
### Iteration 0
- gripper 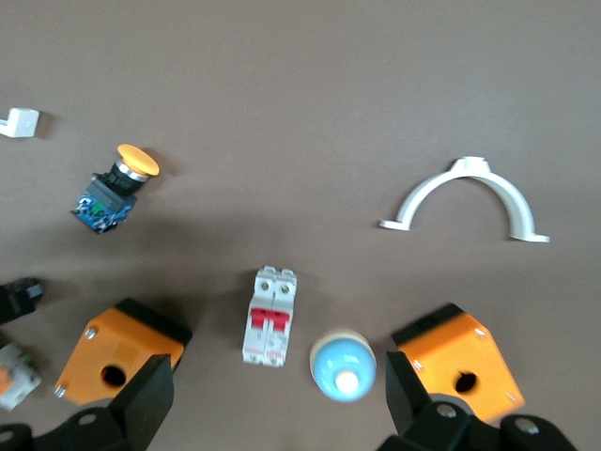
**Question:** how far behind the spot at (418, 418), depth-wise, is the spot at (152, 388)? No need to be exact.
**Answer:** 3 centimetres

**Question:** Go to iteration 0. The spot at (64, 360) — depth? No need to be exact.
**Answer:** 37 centimetres


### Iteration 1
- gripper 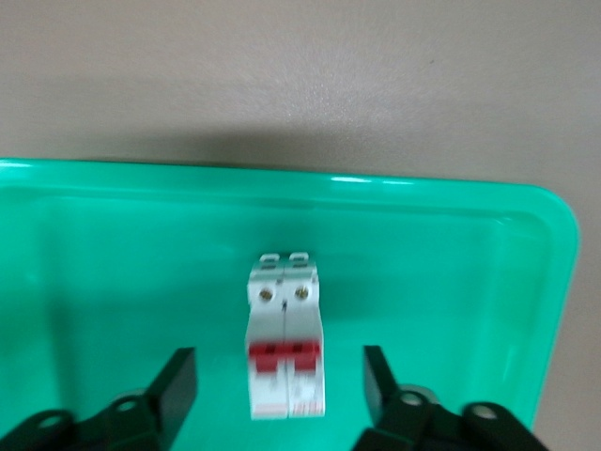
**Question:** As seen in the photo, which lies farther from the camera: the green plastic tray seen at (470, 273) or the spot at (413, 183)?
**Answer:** The green plastic tray seen at (470, 273)

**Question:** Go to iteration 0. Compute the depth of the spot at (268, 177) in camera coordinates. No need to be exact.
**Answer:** 34 centimetres

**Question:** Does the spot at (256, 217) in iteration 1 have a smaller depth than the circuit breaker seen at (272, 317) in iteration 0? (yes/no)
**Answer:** Yes

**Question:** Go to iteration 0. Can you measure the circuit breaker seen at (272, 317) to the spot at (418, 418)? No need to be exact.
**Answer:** 19 centimetres

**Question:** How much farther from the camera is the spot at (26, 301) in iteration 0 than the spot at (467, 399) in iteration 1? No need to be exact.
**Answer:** 9 centimetres

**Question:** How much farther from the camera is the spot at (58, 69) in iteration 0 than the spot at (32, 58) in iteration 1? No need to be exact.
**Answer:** 14 centimetres

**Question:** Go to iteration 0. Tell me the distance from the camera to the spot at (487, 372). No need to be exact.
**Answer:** 30 centimetres

